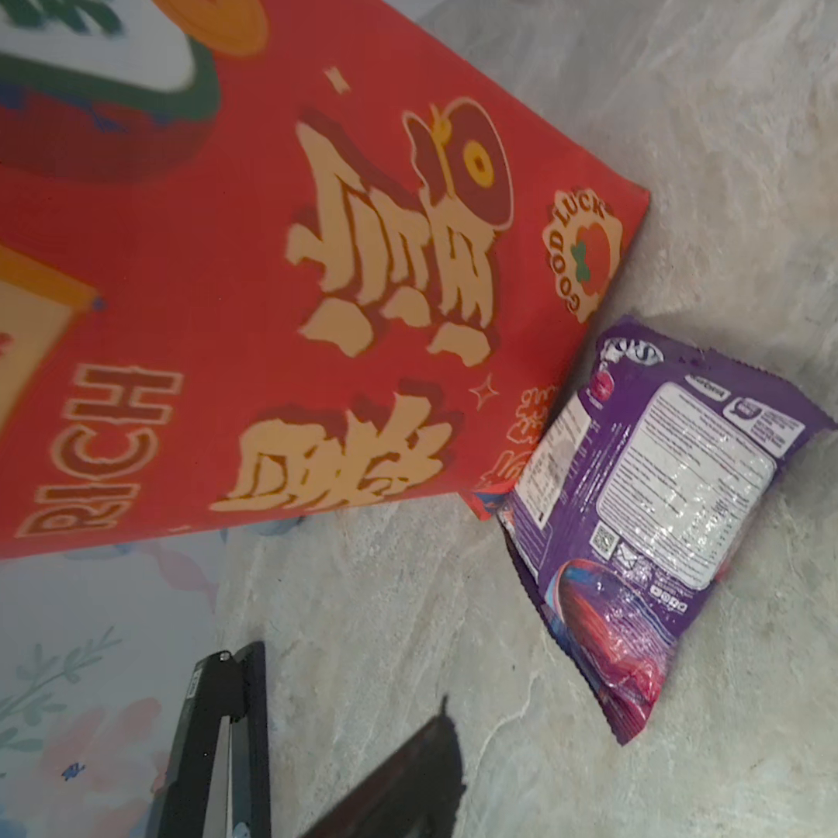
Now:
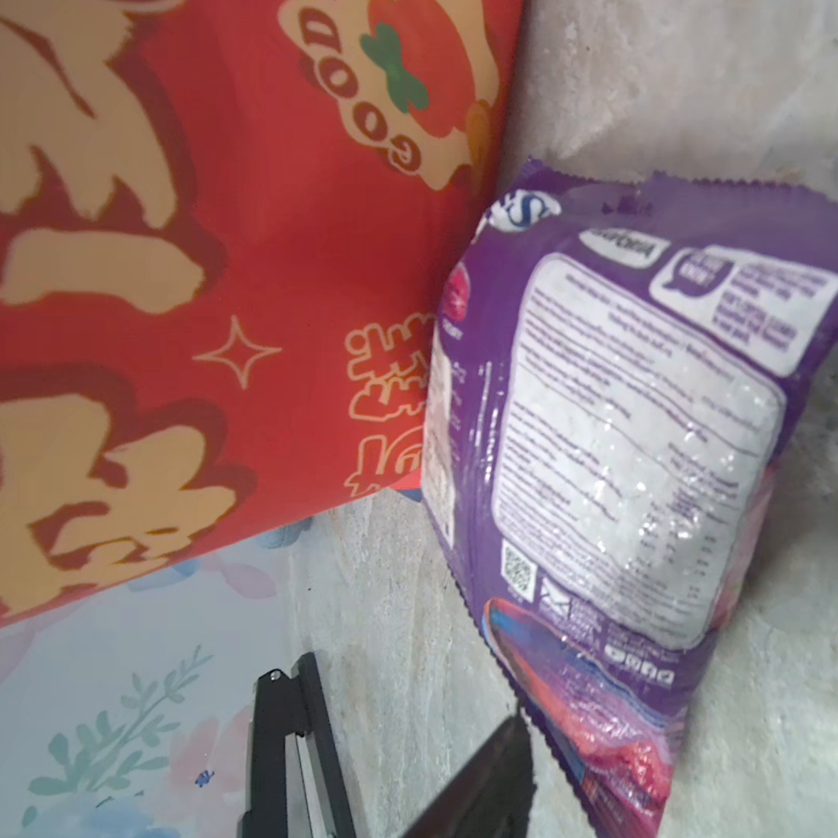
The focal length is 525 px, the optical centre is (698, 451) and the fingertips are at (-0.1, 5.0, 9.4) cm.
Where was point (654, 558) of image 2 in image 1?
[698, 535]
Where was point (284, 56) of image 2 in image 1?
[540, 252]
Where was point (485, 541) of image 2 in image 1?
[583, 522]
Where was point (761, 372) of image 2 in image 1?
[769, 454]
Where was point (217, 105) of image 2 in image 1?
[514, 273]
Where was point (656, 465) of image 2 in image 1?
[710, 488]
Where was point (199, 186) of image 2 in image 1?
[500, 310]
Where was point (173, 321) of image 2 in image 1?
[471, 371]
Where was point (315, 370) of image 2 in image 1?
[505, 407]
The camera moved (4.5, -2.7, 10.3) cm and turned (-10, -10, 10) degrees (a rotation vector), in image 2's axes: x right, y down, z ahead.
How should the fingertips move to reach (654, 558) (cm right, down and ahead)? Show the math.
Match in image 1: (698, 535)
Lens distortion: small
Corrected for the turn = (698, 535) rotated by (10, 10, -10) degrees = (797, 434)
Shift in x = 797 - 654 = 143 px
Pixels from centre = 797 - 698 = 99 px
Depth = (focal length * move right - pixels from centre * move ahead) / shift = (525 * 4.5 - 99 * 10.3) / 143 = (2362.5 - 1019.7) / 143 = 1342.8 / 143 = 9.4 cm
Right of the camera = (x - centre x) * depth / focal length = (654 - 698) * 9.4 / 525 = -0.8 cm
Down from the camera = (y - centre y) * depth / focal length = (558 - 451) * 9.4 / 525 = 1.9 cm
From the fingertips = (right, down, depth) - fingertips = (-0.8, 1.9, 9.4) - (-0.1, 5.0, 9.4) = (-0.7, -3.1, 0.0) cm
If I closed now, would that point be between the fingertips? no
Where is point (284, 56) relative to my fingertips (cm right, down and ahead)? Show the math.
Match in image 1: (540, 252)
Lens distortion: small
Corrected for the turn = (540, 252) rotated by (10, 10, -10) degrees = (586, 175)
Shift in x = 586 - 284 = 302 px
Pixels from centre = 586 - 698 = -112 px
Depth = (focal length * move right - pixels from centre * move ahead) / shift = (525 * 4.5 - (-112) * 10.3) / 302 = (2362.5 - (-1153.6)) / 302 = 3516.1 / 302 = 11.6 cm
Right of the camera ~ -9.1 cm
Down from the camera ~ -8.2 cm
From the fingertips = (right, down, depth) - fingertips = (-9.1, -8.2, 11.6) - (-0.1, 5.0, 9.4) = (-9.0, -13.2, 2.2) cm
If I closed now, would that point be between the fingertips? no
